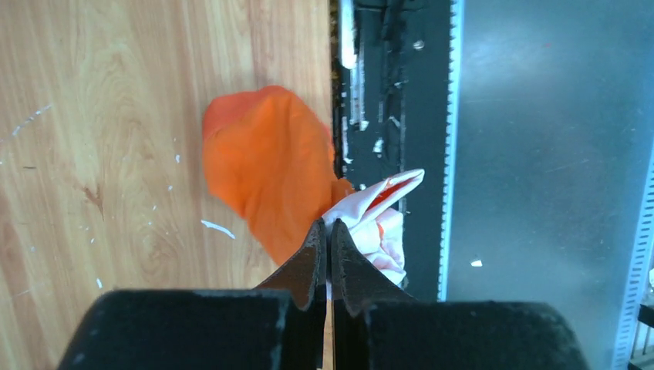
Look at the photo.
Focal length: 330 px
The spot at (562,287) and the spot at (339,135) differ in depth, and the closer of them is the spot at (339,135).
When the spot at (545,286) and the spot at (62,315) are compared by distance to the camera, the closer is the spot at (62,315).
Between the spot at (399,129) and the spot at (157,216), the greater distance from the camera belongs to the spot at (399,129).
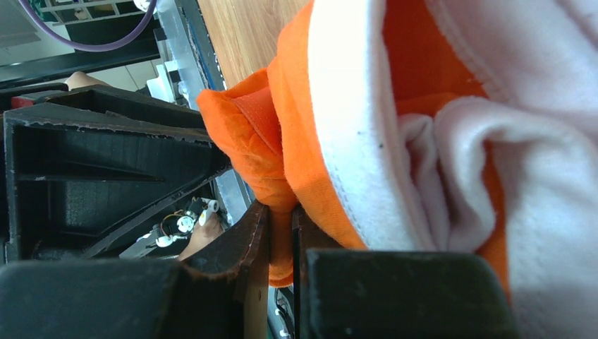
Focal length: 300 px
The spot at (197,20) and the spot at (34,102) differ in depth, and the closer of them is the spot at (34,102).
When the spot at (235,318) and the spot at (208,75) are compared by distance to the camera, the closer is the spot at (235,318).
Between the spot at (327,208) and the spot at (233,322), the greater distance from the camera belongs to the spot at (327,208).
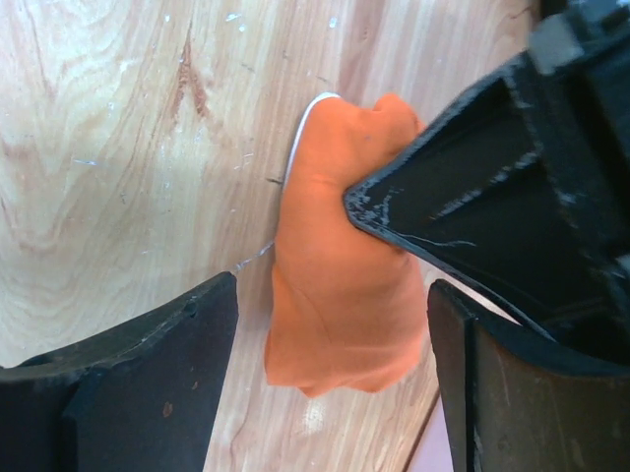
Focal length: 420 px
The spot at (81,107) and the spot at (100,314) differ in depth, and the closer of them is the spot at (81,107).
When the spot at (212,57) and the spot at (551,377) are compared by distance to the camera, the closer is the spot at (551,377).
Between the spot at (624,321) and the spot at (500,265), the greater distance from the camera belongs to the spot at (500,265).
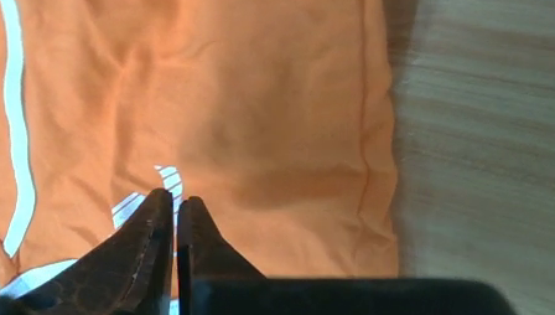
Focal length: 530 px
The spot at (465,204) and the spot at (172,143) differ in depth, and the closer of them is the spot at (465,204).
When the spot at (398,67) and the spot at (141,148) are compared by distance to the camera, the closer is the spot at (398,67).
